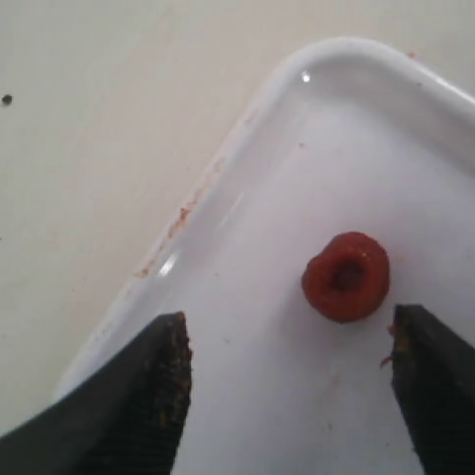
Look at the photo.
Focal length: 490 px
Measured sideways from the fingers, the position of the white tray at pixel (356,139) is 24 millimeters right.
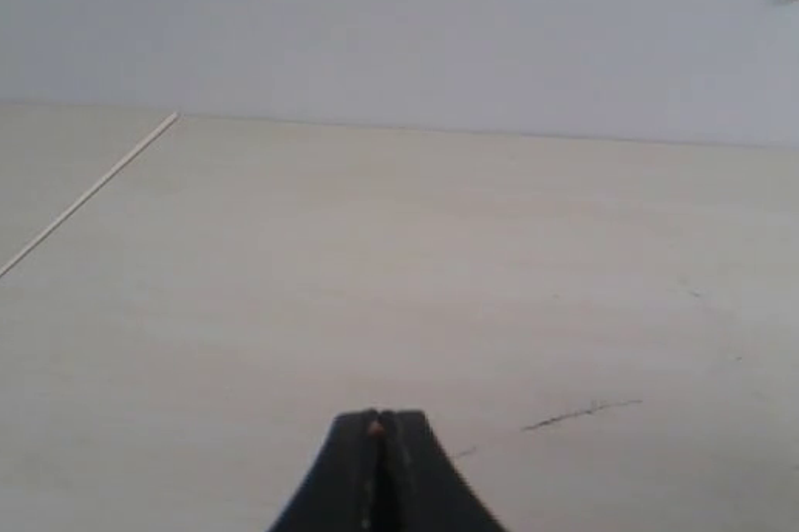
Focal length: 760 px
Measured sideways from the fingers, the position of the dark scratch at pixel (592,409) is 114 millimeters right.
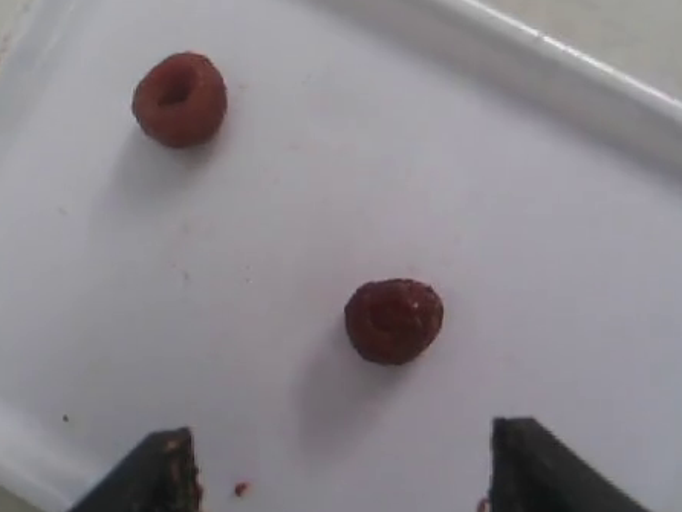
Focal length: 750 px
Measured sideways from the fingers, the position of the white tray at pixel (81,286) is 80 millimeters left.
